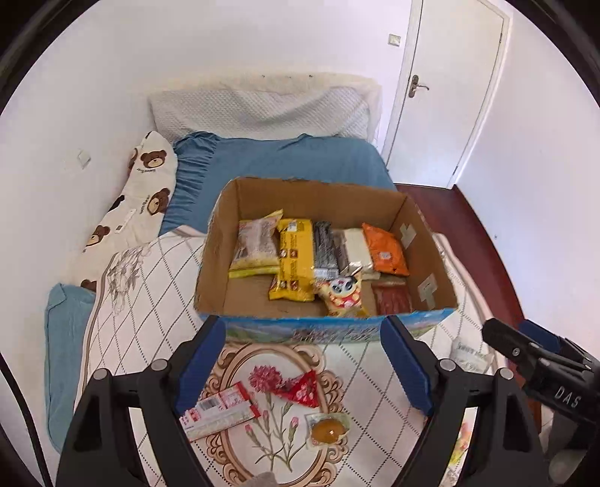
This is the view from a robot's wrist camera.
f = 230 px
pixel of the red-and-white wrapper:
<221, 410>
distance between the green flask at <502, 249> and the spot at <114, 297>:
not in the image
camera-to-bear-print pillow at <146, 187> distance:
953 mm
